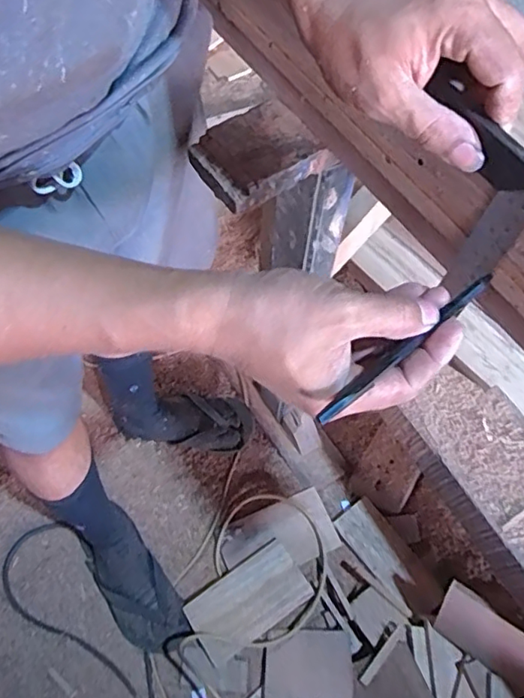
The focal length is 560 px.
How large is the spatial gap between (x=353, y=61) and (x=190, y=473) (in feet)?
2.912

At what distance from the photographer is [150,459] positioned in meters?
1.102

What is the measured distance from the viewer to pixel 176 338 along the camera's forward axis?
30.7 cm

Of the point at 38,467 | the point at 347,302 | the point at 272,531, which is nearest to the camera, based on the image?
the point at 347,302

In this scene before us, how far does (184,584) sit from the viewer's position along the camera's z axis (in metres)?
0.993

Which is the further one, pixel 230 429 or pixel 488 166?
pixel 230 429

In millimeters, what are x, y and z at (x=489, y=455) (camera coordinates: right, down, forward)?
(302, 141, 789)

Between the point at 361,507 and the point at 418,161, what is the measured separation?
0.779m

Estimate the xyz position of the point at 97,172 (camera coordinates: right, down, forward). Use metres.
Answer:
(-0.128, -0.137, 0.422)

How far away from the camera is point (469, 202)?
0.357 m

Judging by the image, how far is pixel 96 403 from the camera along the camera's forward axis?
112.9cm

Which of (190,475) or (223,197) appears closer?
(223,197)

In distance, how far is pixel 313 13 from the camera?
0.320m

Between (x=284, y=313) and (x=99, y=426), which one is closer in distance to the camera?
(x=284, y=313)

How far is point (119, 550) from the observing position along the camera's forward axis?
37.32 inches

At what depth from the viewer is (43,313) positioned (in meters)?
0.292

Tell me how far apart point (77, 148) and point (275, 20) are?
19.2cm

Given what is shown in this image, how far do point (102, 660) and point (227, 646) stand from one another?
0.210 m

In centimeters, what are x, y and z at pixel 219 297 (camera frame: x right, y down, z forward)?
(-2.4, -2.8, 30.4)

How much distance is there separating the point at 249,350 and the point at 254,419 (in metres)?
0.790

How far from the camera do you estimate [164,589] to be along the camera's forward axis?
967 millimetres

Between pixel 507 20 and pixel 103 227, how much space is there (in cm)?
30.6

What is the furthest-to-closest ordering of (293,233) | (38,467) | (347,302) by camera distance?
(38,467) > (293,233) > (347,302)
